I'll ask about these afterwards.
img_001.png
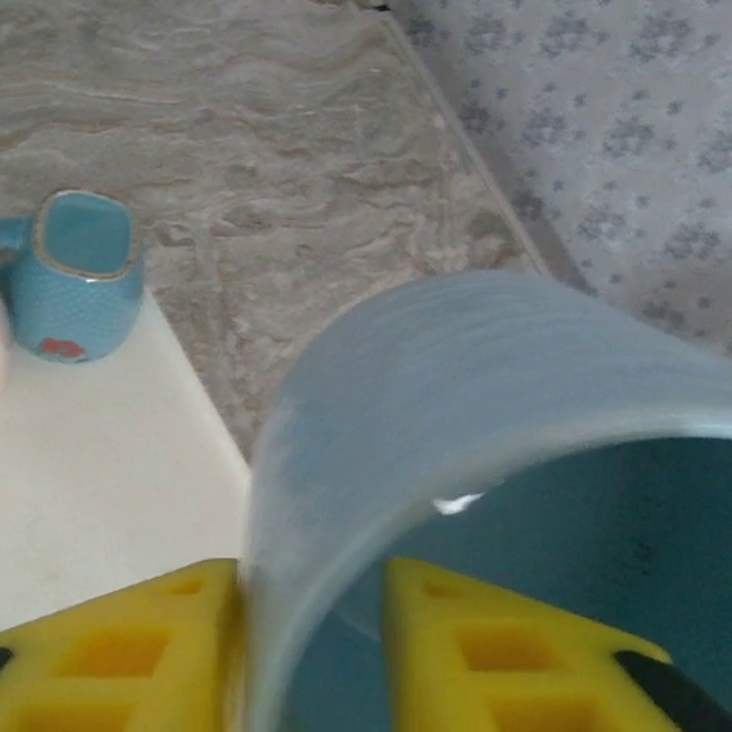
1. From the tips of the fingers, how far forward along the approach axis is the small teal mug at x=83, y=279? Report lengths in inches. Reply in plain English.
I'd say 8.5 inches.
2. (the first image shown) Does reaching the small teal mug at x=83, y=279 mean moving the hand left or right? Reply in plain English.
The answer is left.
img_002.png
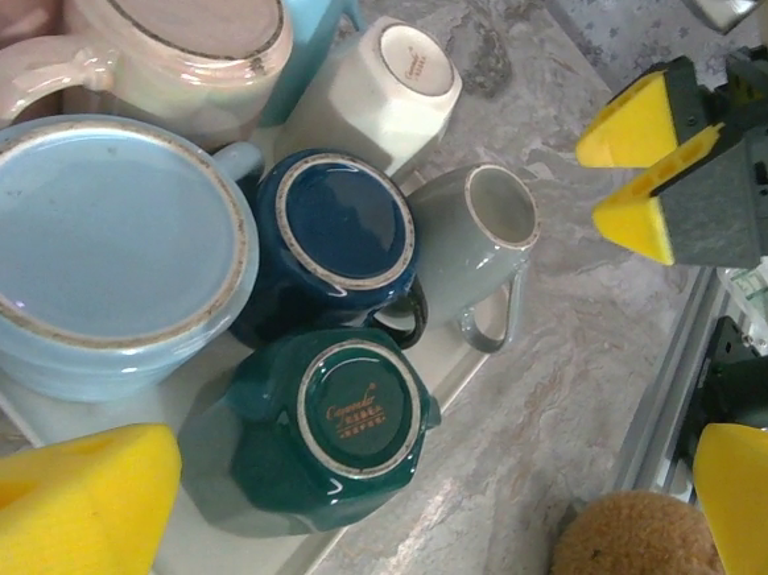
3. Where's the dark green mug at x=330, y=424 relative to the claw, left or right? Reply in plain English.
Should be left.
